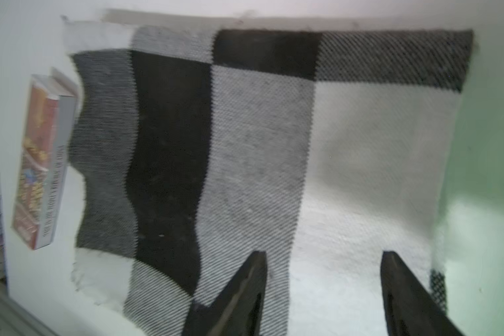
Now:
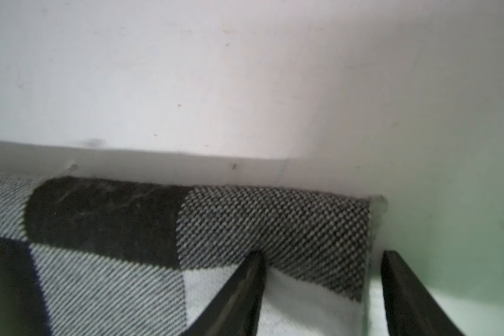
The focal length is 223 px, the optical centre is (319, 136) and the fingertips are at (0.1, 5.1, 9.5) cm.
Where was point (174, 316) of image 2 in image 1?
[303, 120]
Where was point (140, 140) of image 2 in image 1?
[284, 8]
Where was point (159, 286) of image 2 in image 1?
[297, 96]
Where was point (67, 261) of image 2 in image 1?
[235, 78]
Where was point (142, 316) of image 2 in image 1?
[281, 120]
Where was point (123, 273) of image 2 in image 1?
[274, 86]
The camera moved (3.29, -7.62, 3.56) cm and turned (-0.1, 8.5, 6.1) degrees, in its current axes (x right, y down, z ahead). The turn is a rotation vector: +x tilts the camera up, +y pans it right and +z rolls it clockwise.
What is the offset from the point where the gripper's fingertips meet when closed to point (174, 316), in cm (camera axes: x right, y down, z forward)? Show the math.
Same point in image 1: (303, 120)
Lens distortion: small
With the camera's turn undone = (303, 120) rotated by (0.1, -8.5, -6.1) degrees = (268, 123)
Parallax in y = 123 − 316 = -193 px
Pixels from centre = 123 − 136 = -13 px
Depth = (focal length × move down − pixels from centre × move ahead) ÷ parallax = (223 × (-7.62) − (-13) × 3.56) ÷ (-193) = (-1699.26 − (-46.28)) ÷ (-193) = -1652.98 ÷ (-193) = 8.6 cm
Right of the camera ≈ -5.6 cm
Down from the camera ≈ 6.4 cm
Offset = (right, down, depth) − fingertips = (-5.6, 6.4, 8.6) − (0.1, 5.1, 9.5) = (-5.7, 1.3, -0.9) cm
Between the fingers? no
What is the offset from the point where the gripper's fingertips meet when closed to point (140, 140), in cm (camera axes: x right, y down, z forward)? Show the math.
Same point in image 1: (284, 8)
Lens distortion: small, but non-square pixels can throw off triangulation
Estimated depth ≈ 10.5 cm
Right of the camera = (x − centre x) × depth ÷ focal length = (140 − 319) × 10.5 ÷ 223 = -8.4 cm
Down from the camera = (y − centre y) × depth ÷ focal length = (140 − 136) × 10.5 ÷ 223 = 0.2 cm
Offset = (right, down, depth) − fingertips = (-8.4, 0.2, 10.5) − (0.1, 5.1, 9.5) = (-8.5, -4.9, 1.0) cm
Between the fingers? no
